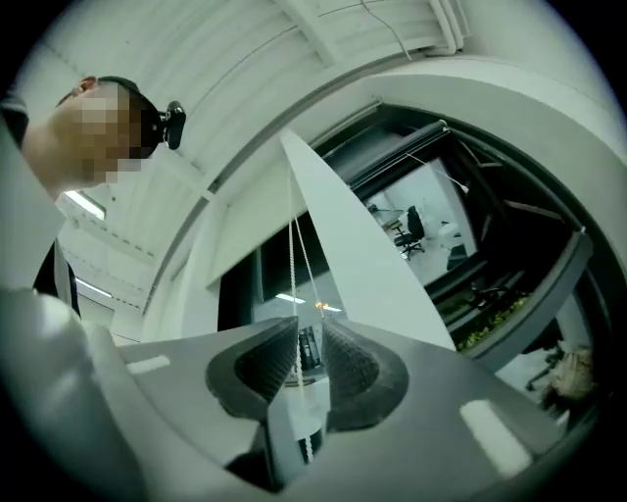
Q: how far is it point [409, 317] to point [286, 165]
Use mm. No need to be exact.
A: My estimate is 981 millimeters.
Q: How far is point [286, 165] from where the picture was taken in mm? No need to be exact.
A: It's about 865 millimeters away.
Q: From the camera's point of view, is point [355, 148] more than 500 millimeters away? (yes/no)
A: yes
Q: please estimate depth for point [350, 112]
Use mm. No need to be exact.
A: Depth: 876 millimeters.
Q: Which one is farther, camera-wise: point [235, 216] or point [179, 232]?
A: Point [179, 232].
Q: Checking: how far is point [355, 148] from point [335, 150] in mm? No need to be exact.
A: Close to 162 millimeters.
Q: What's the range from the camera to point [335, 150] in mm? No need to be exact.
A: 1044 millimeters, roughly.
